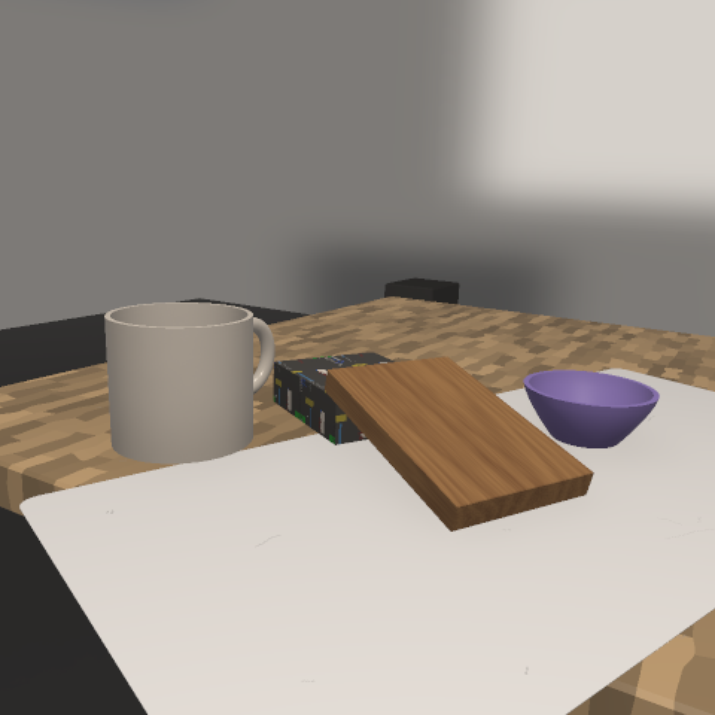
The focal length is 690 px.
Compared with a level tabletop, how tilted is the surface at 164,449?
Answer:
90 deg.
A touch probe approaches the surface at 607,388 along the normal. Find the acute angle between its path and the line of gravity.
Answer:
64 deg.
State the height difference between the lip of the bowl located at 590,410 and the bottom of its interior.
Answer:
3.2 centimetres.
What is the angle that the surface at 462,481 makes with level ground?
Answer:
14 deg.
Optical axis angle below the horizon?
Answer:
14 deg.
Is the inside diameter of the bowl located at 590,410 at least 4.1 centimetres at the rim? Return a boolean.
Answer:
True
